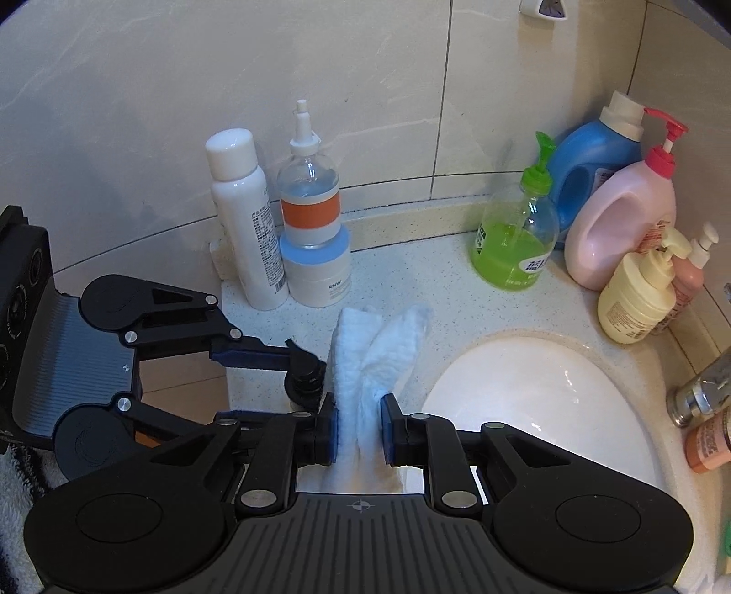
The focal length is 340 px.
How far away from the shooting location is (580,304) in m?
0.340

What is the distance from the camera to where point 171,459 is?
0.222 ft

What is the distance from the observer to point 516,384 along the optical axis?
0.330 metres

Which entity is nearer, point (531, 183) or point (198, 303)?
point (198, 303)

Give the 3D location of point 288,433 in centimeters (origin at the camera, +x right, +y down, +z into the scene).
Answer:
(-2.0, 3.0, 8.6)

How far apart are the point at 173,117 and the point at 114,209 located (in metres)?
0.112

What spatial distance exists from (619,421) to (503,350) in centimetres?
17.1

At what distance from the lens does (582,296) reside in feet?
1.135

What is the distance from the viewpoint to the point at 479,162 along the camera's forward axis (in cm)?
34.0

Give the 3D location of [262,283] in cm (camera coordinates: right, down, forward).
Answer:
(-9.1, -3.2, 30.2)

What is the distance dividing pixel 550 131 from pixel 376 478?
41.2cm

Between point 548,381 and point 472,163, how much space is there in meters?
0.257

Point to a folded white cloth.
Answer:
(366, 361)

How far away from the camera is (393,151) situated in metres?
0.306

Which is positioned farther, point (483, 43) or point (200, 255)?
point (200, 255)

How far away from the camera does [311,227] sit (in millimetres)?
271

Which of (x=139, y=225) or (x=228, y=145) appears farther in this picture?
(x=139, y=225)

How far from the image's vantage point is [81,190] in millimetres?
223
